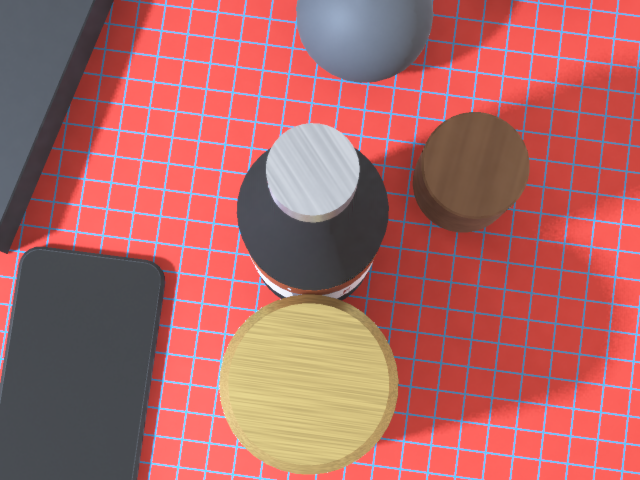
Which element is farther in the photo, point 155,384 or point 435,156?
point 155,384

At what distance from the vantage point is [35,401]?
61.5cm

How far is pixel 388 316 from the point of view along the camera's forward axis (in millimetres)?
629

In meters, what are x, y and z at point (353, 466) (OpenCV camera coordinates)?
(0.016, 0.112, 0.620)

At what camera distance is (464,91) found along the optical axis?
64.2 cm

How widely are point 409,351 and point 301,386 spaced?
123mm

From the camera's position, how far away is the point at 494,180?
1.912 feet

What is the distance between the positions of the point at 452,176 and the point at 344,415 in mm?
133

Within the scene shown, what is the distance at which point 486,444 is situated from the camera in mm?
622

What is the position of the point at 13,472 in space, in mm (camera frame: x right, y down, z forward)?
(-149, 113, 611)

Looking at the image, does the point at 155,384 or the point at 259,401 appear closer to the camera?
the point at 259,401

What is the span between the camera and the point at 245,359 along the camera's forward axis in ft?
1.69

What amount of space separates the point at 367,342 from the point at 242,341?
51 mm

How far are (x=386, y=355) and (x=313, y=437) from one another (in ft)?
0.15

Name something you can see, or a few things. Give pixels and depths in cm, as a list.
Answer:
- cylinder [470, 172]: 58.3 cm

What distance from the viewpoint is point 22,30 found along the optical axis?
2.005 feet

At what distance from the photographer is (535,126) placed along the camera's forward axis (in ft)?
2.10

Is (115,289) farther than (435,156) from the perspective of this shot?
Yes
